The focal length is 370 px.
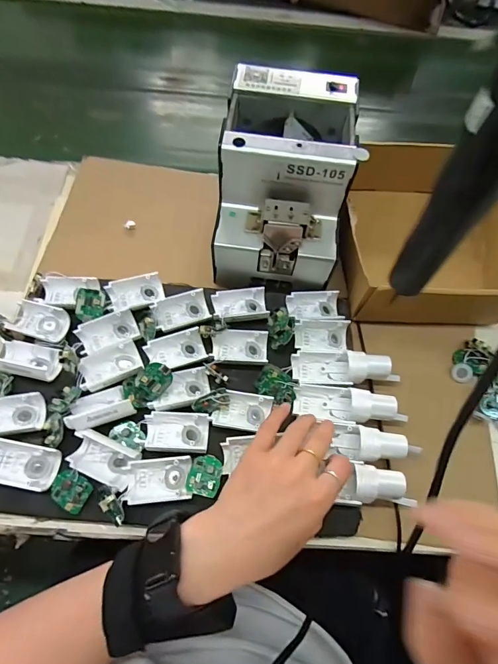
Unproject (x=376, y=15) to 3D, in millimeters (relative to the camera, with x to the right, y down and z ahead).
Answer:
(250, -621, 734)

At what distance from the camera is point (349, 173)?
0.34 meters

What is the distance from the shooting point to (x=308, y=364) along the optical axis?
38.6 cm

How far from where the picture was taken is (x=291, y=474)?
27.4 cm

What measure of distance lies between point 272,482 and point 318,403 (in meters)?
0.11

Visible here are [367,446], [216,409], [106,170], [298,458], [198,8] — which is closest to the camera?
[298,458]

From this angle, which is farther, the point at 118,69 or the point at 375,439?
the point at 118,69

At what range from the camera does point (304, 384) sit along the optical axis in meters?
0.37

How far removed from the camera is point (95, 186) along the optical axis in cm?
49.0

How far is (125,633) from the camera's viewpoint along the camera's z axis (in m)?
0.24

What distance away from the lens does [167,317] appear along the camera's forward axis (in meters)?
0.40

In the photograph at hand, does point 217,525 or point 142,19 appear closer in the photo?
point 217,525

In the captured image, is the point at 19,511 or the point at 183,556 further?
the point at 19,511

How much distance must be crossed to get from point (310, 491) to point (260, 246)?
225 mm

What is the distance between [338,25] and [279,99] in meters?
0.52

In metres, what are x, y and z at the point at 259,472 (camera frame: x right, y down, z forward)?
(0.008, 0.103, 0.275)

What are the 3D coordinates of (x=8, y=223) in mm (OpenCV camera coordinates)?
(-295, -133, 459)

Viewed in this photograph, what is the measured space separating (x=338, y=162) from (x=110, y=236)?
28.2 centimetres

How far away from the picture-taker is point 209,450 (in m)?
0.35

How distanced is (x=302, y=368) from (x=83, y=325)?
0.741ft

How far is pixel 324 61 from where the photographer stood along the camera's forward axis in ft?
2.57

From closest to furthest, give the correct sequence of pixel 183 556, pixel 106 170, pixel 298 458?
pixel 183 556
pixel 298 458
pixel 106 170

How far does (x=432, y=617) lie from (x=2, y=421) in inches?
14.15
